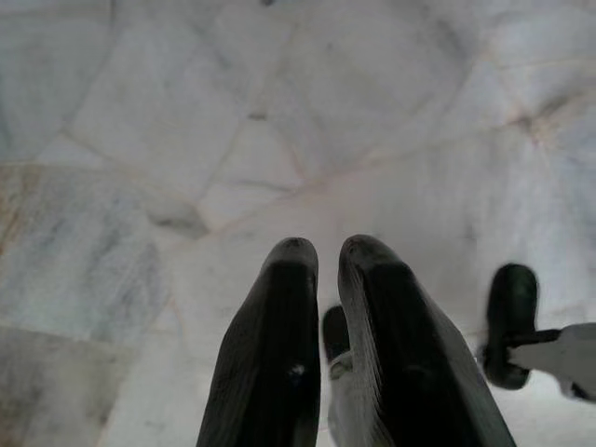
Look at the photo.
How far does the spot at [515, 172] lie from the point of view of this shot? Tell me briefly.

The distance from the camera to the spot at [515, 172] is 65.3 centimetres.

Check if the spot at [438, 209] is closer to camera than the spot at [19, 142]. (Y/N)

Y

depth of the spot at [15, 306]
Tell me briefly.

The distance between the lens and the spot at [15, 306] is 74.5 centimetres.

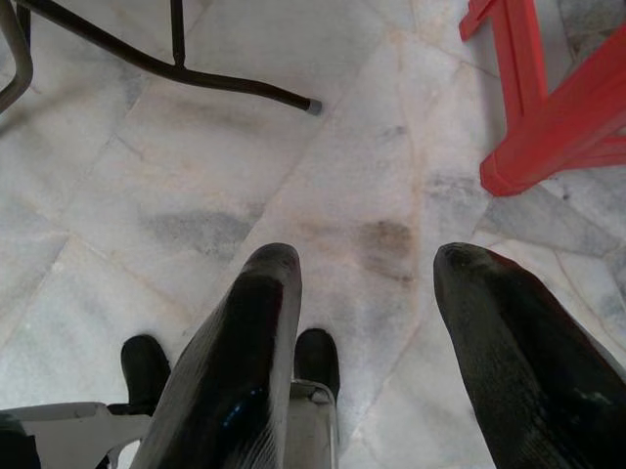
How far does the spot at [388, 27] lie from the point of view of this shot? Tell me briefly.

The distance from the camera to the spot at [388, 27] is 73.5 centimetres.

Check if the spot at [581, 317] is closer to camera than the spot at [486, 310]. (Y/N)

N

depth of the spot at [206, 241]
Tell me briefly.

The distance between the lens and the spot at [206, 241] is 68.7 centimetres.

